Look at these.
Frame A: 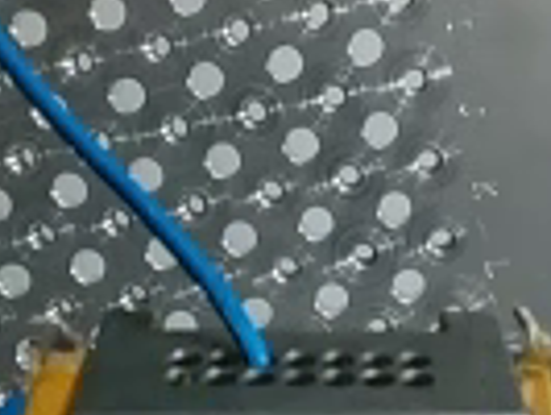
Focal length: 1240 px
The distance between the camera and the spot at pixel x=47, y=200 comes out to 32 cm.
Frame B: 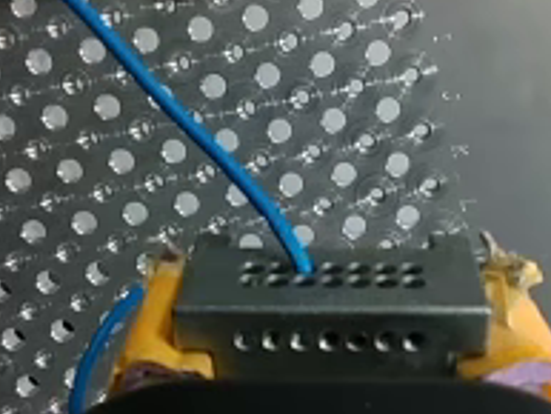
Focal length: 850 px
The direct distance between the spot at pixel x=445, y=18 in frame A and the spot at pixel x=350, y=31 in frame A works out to 2 cm.
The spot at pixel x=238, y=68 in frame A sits 31 cm from the camera.
